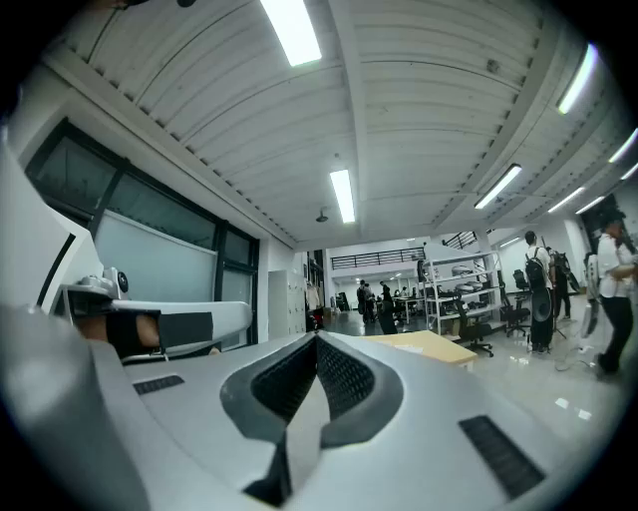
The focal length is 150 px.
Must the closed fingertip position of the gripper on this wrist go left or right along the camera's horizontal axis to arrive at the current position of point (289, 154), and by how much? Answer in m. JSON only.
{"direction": "left", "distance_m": 0.317}

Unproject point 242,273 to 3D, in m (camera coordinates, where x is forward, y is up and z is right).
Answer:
(2.619, -0.284, -1.397)

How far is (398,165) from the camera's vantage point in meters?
1.637

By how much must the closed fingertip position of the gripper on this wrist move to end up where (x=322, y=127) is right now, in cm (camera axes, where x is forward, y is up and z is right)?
(108.9, 132.7, 4.7)

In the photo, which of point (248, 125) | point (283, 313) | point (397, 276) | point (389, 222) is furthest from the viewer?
point (397, 276)

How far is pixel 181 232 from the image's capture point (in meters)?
1.634

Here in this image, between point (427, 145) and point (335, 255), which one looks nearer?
point (427, 145)

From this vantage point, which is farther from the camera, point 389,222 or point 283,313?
point 389,222

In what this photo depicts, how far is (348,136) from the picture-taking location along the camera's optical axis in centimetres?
129.5

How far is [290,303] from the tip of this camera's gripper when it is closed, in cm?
269.9

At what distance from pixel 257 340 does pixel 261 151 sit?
297.1cm

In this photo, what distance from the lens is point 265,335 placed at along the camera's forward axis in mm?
2490

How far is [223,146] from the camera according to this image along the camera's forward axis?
1246mm

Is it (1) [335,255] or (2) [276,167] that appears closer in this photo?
(2) [276,167]

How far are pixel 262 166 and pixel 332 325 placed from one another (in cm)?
470.0

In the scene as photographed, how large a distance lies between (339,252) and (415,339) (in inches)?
195.92

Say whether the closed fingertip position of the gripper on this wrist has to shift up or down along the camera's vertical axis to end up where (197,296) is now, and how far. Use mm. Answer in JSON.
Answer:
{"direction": "down", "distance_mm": 474}

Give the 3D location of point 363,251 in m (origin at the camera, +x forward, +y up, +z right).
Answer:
(5.936, 0.304, 1.812)

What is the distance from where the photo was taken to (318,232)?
3.579 m

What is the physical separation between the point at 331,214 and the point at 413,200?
60.38 inches

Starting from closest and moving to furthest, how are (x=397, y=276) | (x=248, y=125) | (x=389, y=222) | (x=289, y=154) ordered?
1. (x=248, y=125)
2. (x=289, y=154)
3. (x=389, y=222)
4. (x=397, y=276)

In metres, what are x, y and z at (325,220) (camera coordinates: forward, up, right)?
(2.256, 0.586, 0.108)

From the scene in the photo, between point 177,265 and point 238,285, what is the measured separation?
1122 mm

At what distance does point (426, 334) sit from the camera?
4.574 feet

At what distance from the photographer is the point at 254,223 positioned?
2522mm

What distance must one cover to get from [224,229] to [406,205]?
3.198 meters

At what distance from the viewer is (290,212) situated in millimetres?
2681
